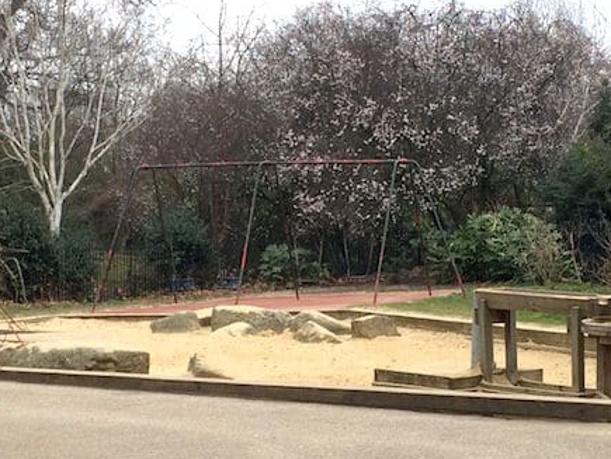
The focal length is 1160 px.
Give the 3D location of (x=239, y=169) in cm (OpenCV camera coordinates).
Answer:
(-187, -171, 3282)

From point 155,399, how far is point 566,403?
4442mm

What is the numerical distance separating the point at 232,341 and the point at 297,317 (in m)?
1.68

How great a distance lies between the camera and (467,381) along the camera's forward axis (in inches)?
472

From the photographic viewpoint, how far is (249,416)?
427 inches

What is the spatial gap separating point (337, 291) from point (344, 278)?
9.30ft

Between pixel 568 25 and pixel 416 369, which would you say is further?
pixel 568 25

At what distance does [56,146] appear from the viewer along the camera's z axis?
3588cm

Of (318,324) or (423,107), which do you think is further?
(423,107)

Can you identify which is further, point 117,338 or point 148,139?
point 148,139

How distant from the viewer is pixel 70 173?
37831 millimetres

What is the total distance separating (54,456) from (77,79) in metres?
24.9

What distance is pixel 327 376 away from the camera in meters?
13.6

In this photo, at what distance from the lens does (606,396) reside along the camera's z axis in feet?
36.9

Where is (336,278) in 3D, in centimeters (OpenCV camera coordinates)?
(87, 139, 3262)

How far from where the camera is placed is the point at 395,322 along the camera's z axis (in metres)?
19.9

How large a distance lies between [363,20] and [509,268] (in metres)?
10.5

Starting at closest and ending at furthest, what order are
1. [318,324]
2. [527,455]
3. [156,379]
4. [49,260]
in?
[527,455] < [156,379] < [318,324] < [49,260]

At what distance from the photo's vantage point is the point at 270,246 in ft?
104

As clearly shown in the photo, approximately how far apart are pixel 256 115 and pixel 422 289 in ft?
29.0

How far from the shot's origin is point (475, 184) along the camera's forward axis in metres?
33.3

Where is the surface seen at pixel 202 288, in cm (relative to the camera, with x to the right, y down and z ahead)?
(-269, 155, 3036)

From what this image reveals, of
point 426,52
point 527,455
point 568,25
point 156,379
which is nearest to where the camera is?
point 527,455
